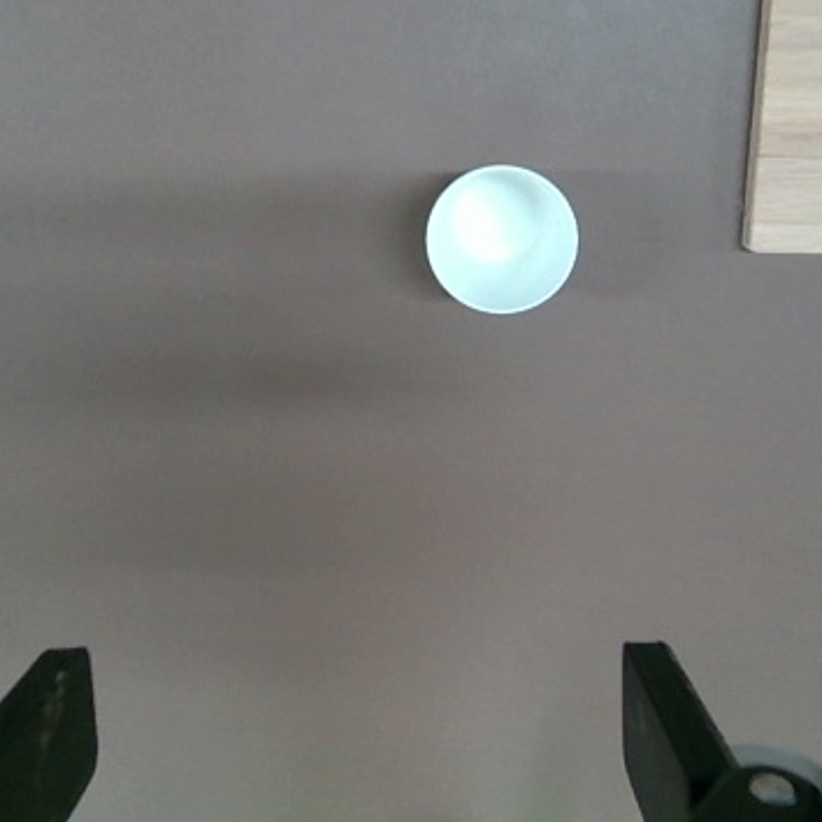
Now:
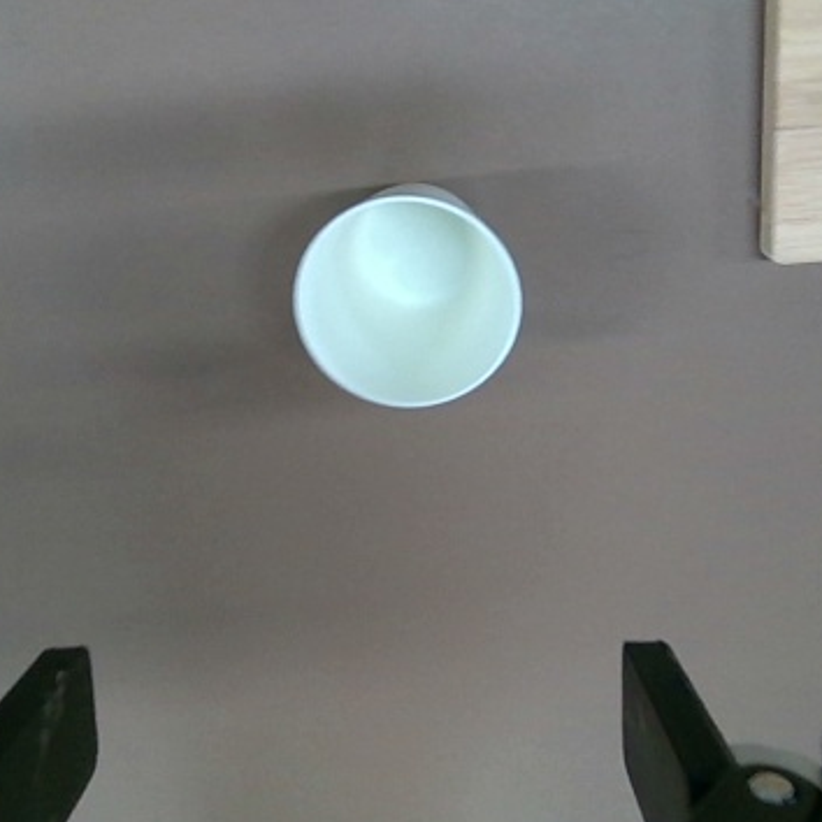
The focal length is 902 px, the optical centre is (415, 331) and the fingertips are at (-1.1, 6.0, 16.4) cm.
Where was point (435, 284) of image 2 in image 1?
[516, 236]
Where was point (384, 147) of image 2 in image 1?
[487, 144]
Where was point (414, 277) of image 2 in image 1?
[502, 230]
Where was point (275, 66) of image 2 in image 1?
[417, 78]
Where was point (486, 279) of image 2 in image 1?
[552, 234]
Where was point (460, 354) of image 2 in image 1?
[531, 280]
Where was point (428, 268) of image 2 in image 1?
[512, 225]
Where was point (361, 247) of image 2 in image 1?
[470, 203]
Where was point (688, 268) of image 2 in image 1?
[689, 251]
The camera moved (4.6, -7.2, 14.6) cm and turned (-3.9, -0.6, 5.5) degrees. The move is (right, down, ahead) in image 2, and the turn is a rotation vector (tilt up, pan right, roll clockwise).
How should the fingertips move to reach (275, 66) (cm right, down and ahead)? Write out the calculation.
Same point in image 1: (417, 78)
Lens distortion: small
With the camera's turn undone = (417, 78) rotated by (3.9, 0.6, -5.5) degrees = (399, 11)
Shift in x = 399 - 275 = 124 px
Pixels from centre = 399 - 415 = -16 px
Depth = (focal length * move right - pixels from centre * move ahead) / shift = (902 * 4.6 - (-16) * 14.6) / 124 = (4149.2 - (-233.6)) / 124 = 4382.8 / 124 = 35.3 cm
Right of the camera = (x - centre x) * depth / focal length = (275 - 415) * 35.3 / 902 = -5.5 cm
Down from the camera = (y - centre y) * depth / focal length = (66 - 331) * 35.3 / 902 = -10.4 cm
Offset = (right, down, depth) - fingertips = (-5.5, -10.4, 35.3) - (-1.1, 6.0, 16.4) = (-4.4, -16.4, 18.9) cm
Would closing now pinch that exact spot? no
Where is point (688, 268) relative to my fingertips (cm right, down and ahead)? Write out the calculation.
Same point in image 1: (689, 251)
Lens distortion: small
With the camera's turn undone = (689, 251) rotated by (3.9, 0.6, -5.5) degrees = (690, 162)
Shift in y = 162 - 268 = -106 px
Pixels from centre = 162 - 331 = -169 px
Depth = (focal length * move down - pixels from centre * move ahead) / shift = (902 * (-7.2) - (-169) * 14.6) / (-106) = (-6494.4 - (-2467.4)) / (-106) = -4027 / (-106) = 38.0 cm
Right of the camera = (x - centre x) * depth / focal length = (688 - 415) * 38.0 / 902 = 11.5 cm
Down from the camera = (y - centre y) * depth / focal length = (268 - 331) * 38.0 / 902 = -2.7 cm
Offset = (right, down, depth) - fingertips = (11.5, -2.7, 38.0) - (-1.1, 6.0, 16.4) = (12.6, -8.7, 21.6) cm
Would closing now pinch that exact spot? no
